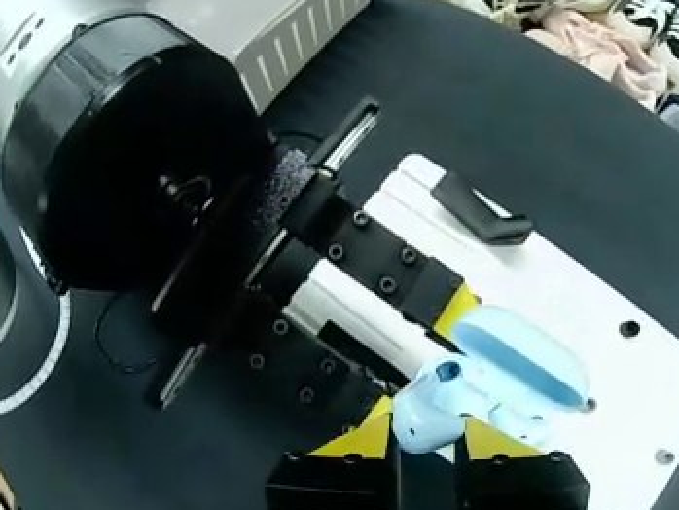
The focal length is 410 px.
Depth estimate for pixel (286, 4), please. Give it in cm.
26.2 cm.
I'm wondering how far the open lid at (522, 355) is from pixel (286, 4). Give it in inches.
11.1 in.
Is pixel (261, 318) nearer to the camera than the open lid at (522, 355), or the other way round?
The open lid at (522, 355).
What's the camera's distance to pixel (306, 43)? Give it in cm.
32.6 cm.
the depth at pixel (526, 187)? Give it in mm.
276 mm.
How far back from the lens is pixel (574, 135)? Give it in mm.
280 mm.
